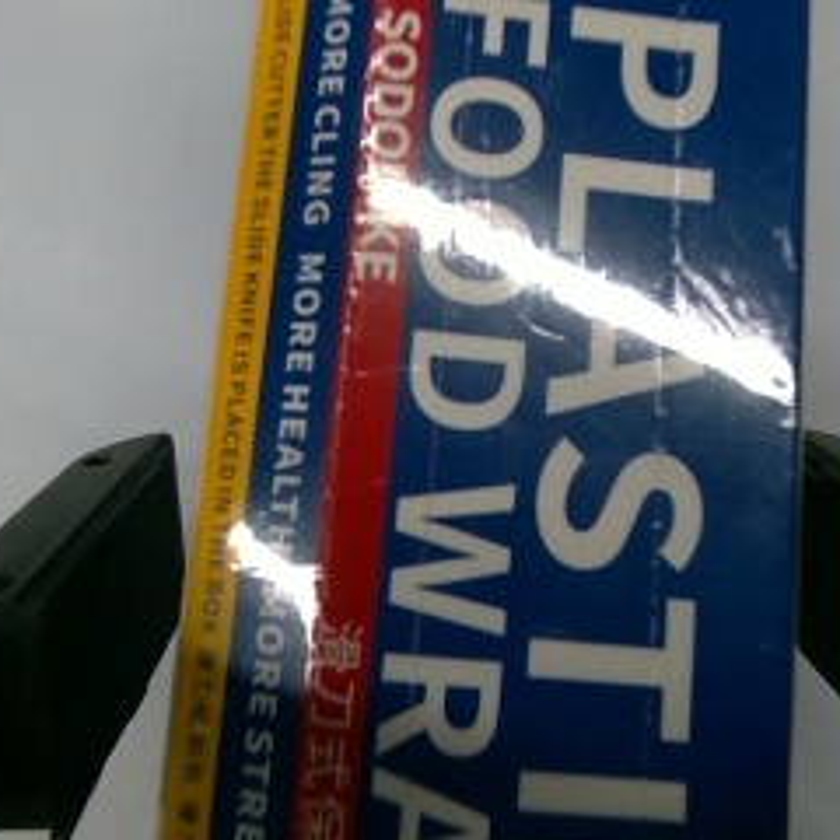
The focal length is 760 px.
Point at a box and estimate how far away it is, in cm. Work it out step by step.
Location: (484, 638)
Endpoints: (216, 414), (797, 426)
Size in the image = sqrt((797 - 216)^2 + (426 - 414)^2) = 581 px
Actual size: about 5.1 cm
Distance = focal length * actual size / size in the image = 760 * 5.1 / 581 = 6.7 cm
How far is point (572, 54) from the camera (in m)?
0.071
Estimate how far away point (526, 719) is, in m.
0.063
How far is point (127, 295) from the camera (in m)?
0.127
